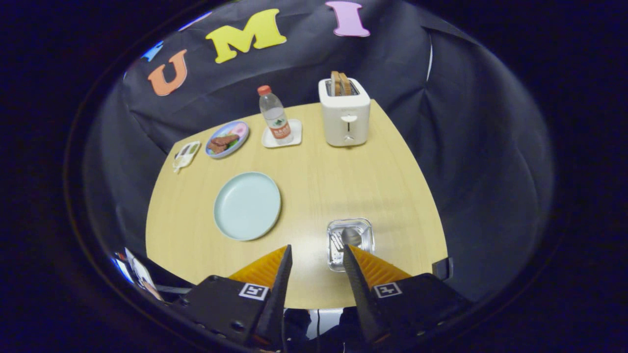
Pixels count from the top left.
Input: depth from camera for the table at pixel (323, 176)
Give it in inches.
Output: It's 16.7 inches away.
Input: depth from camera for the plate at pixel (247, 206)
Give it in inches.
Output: It's 15.4 inches away.
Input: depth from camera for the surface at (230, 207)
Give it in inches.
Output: It's 15.5 inches away.
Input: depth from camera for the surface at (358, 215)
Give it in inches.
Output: It's 13.8 inches away.
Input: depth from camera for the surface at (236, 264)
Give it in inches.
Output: It's 11.8 inches away.
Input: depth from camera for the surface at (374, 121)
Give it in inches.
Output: It's 20.6 inches away.
